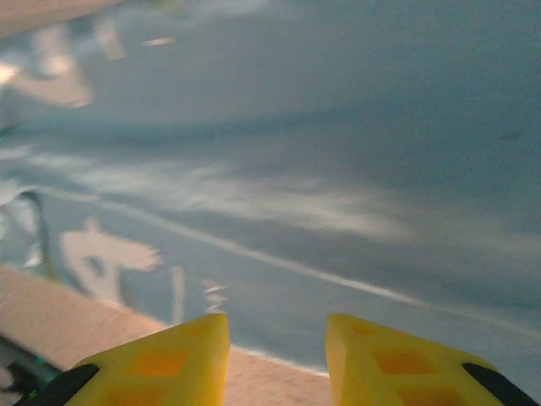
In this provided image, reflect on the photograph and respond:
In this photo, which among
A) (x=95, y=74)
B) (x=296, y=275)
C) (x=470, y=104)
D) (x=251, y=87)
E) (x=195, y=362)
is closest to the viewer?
(x=195, y=362)

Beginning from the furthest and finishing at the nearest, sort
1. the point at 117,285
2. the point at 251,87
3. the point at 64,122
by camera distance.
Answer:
the point at 117,285, the point at 64,122, the point at 251,87

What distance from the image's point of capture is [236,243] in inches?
7.45

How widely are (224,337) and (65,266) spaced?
0.287 meters

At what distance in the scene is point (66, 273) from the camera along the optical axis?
1.023 ft

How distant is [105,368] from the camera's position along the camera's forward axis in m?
0.062

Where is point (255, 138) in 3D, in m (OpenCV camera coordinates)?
(-0.008, -0.033, 0.159)

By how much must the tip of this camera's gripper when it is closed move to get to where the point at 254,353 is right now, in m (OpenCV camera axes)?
(-0.013, 0.061, 0.123)

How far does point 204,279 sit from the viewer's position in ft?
0.701

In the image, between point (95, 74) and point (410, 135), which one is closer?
point (410, 135)

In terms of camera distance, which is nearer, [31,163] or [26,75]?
[26,75]

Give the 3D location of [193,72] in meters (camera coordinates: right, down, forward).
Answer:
(-0.039, -0.066, 0.163)

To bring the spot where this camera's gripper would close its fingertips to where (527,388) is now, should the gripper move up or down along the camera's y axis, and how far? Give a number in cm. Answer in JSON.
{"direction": "down", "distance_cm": 4.1}

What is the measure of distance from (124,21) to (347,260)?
0.169 m

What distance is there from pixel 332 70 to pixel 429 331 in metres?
0.122

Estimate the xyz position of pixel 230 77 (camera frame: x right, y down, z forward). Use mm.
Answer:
(-19, -60, 155)

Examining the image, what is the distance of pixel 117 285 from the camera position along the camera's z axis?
0.885 feet

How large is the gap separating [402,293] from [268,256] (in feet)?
0.229

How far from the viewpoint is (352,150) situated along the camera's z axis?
0.455 feet

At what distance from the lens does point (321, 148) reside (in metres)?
0.145

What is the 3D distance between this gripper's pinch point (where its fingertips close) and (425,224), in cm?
7.9

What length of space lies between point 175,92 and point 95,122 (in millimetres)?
75

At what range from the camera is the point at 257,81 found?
149 millimetres

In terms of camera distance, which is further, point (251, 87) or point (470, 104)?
point (251, 87)

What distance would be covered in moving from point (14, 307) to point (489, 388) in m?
0.530

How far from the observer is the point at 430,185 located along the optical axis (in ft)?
0.421

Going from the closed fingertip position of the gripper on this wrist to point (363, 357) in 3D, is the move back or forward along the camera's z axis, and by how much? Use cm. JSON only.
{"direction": "back", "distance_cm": 2.8}
